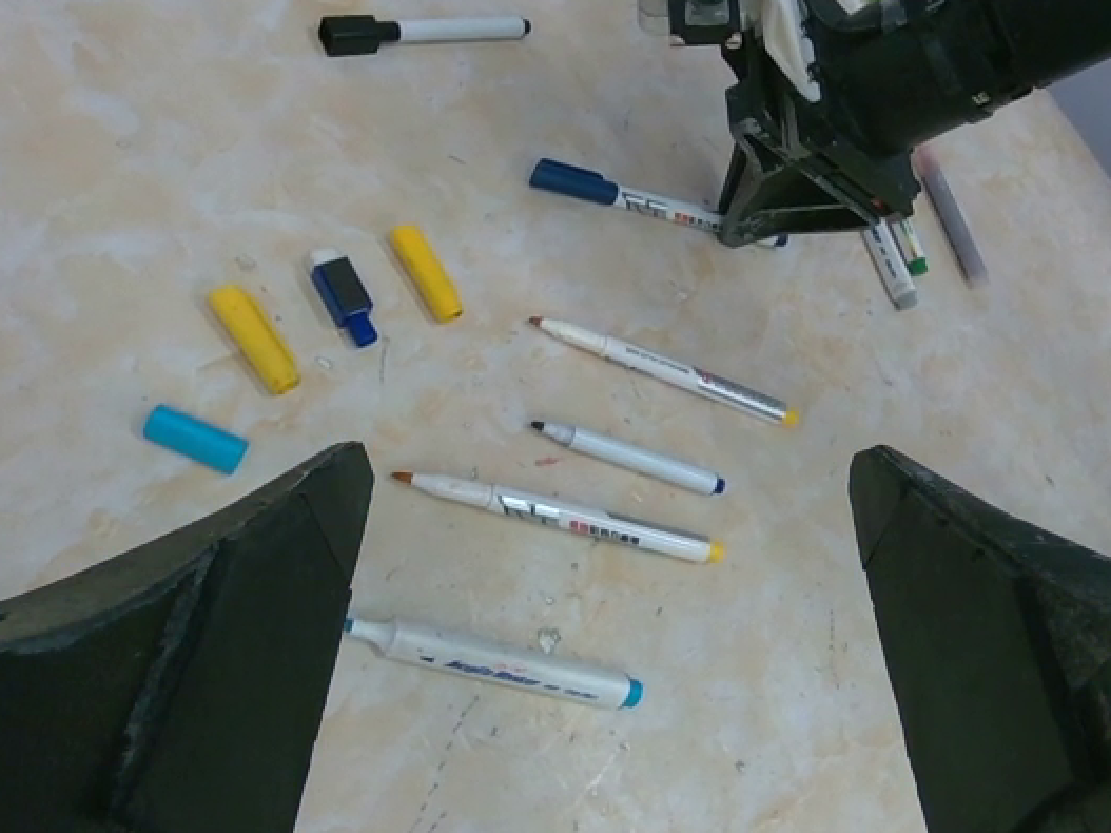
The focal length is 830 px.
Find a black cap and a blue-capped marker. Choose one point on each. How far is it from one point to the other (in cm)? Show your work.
Black cap: at (346, 34), depth ≈ 35.0 cm
Blue-capped marker: at (336, 281), depth ≈ 30.3 cm
Offset in the image plane ≈ 11.1 cm
Depth offset = 35.0 − 30.3 = 4.7 cm
Straight-line distance = √(offset in the image plane² + depth offset²) = √(11.1² + 4.7²) = 12.1 cm
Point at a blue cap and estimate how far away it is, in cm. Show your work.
Position in the image: (551, 176)
Opposite edges: (534, 170), (617, 192)
Apparent size = √((617 − 534)² + (192 − 170)²) = 86 px
True size ≈ 4.1 cm
Distance from the camera = focal length × true size / apparent size = 830 × 4.1 / 86 = 39.6 cm
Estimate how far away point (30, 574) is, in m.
0.237
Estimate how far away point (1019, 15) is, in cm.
26.6
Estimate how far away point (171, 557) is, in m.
0.094
